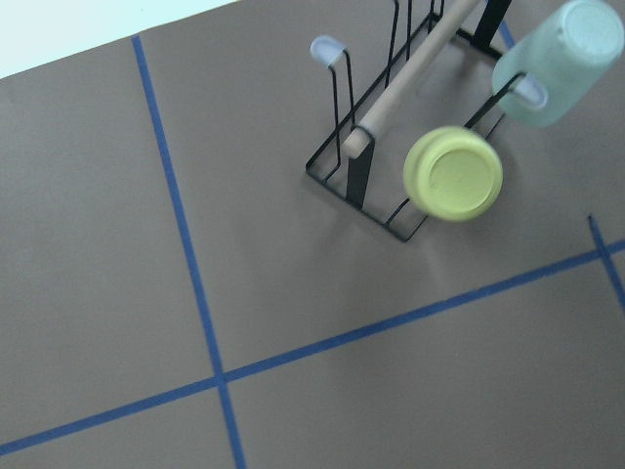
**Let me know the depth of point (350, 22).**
520 millimeters

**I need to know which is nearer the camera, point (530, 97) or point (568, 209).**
point (530, 97)

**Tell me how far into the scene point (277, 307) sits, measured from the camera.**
461 millimeters

